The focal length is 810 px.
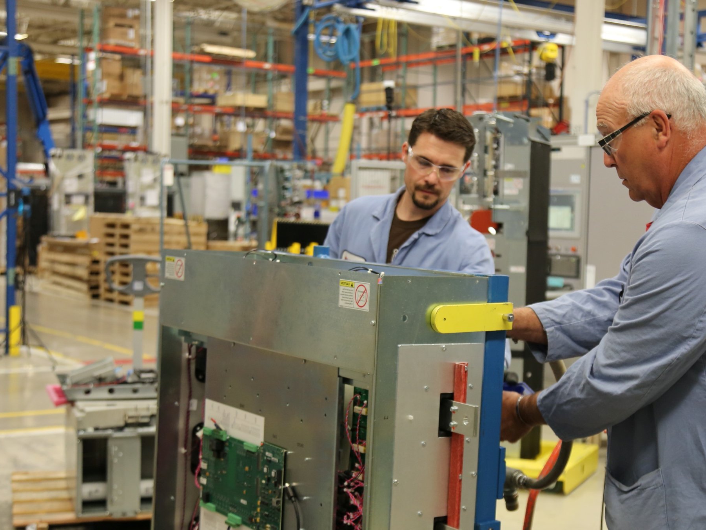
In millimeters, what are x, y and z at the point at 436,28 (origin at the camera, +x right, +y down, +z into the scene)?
(1483, -4175, 14248)

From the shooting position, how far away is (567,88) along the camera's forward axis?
36.4 ft

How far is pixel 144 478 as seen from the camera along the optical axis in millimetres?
3837

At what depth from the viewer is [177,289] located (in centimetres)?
228

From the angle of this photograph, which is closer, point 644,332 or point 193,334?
point 644,332

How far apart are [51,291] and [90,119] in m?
3.27

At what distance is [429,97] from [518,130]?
485 inches

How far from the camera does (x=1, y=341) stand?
8438 mm

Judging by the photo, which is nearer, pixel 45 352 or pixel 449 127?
pixel 449 127

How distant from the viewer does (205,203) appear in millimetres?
12606

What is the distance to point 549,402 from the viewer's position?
5.68 feet

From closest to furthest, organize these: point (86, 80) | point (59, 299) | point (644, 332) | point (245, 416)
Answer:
point (644, 332) < point (245, 416) < point (59, 299) < point (86, 80)

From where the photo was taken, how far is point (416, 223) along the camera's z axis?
2.66 meters

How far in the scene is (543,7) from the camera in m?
9.46

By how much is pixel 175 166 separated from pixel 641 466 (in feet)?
42.2

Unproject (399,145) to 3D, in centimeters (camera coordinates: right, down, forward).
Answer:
(89, -226, 1535)

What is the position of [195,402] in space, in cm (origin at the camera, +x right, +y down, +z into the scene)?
(-47, 41, 242)

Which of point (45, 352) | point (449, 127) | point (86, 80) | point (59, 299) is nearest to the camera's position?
point (449, 127)

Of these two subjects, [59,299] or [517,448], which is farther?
[59,299]

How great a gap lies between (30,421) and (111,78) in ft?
30.3

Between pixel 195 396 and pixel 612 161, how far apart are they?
1.38 metres

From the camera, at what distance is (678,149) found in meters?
1.64

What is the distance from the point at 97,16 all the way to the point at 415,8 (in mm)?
7933
